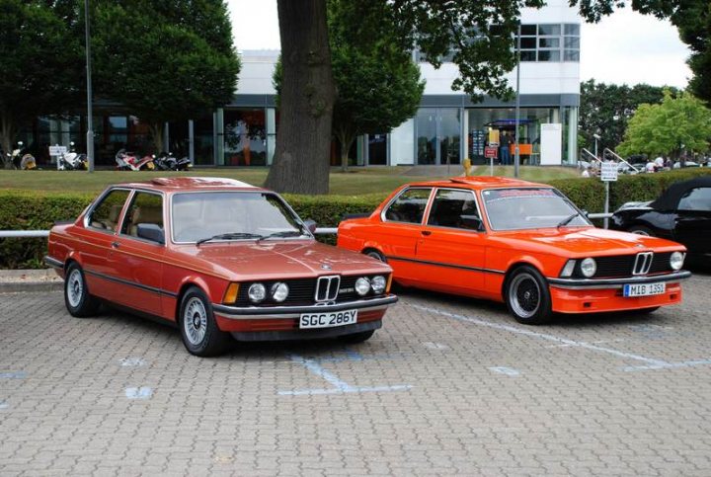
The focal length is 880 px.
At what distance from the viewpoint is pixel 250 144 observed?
177 ft

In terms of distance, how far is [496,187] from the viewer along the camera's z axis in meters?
10.6

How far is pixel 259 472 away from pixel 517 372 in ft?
10.2

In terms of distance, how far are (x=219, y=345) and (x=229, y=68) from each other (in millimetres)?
39951

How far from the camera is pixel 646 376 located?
23.5ft

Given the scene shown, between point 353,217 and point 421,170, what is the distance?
3917cm

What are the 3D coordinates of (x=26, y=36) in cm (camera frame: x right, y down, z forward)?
(-1523, -936, 4091)

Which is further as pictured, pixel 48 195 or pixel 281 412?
pixel 48 195

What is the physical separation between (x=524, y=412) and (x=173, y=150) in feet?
163

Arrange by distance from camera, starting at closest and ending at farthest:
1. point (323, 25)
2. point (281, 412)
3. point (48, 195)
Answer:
point (281, 412), point (48, 195), point (323, 25)

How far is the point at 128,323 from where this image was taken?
30.9ft

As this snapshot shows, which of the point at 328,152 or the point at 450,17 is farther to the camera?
the point at 450,17

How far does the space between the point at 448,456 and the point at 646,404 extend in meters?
1.94

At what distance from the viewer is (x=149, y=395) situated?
646 centimetres

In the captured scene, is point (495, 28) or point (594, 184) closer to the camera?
point (594, 184)

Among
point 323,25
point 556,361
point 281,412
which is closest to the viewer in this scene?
point 281,412

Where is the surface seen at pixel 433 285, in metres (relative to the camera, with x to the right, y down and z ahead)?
(0.94, 0.57, 10.69)

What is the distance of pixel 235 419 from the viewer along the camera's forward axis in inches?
231

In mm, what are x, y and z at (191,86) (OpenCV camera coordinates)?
(-8225, -7607, 44250)

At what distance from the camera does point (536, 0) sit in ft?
72.0

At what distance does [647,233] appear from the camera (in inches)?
570

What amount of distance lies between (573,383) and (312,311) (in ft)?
7.18

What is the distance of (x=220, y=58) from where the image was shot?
4556 cm
